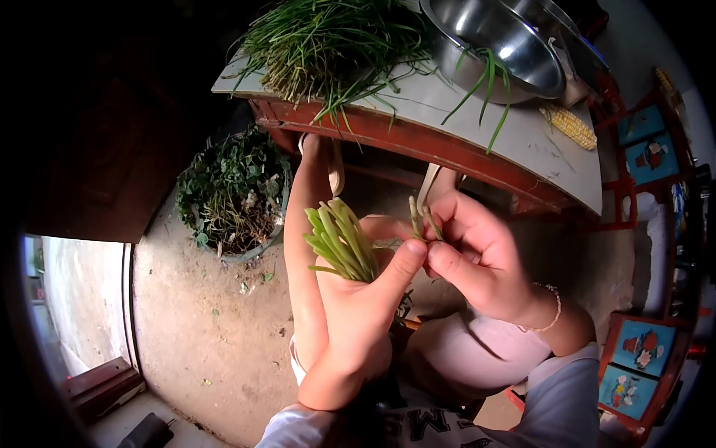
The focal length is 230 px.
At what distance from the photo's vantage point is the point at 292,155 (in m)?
0.549

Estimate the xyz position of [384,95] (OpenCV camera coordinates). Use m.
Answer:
(0.012, -0.186, 0.276)

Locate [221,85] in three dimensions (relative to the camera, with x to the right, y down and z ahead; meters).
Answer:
(-0.257, -0.242, 0.258)

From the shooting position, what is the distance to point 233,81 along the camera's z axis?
0.261m

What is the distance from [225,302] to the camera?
0.753 m

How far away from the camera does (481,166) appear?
396 millimetres

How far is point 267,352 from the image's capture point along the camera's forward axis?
0.771 m

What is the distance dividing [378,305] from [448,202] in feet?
0.257

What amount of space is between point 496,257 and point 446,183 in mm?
419

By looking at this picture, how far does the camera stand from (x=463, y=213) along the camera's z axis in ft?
0.461

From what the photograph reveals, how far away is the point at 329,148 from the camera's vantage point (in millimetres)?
526

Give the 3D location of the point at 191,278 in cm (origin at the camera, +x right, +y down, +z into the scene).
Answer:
(-82.2, 21.0, 76.3)

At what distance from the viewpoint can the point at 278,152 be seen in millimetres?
536

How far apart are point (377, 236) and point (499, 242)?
0.079 m

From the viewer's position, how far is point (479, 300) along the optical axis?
12.9 cm

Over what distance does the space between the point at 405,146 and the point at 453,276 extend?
0.332 m

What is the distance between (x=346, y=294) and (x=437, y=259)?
0.207 feet
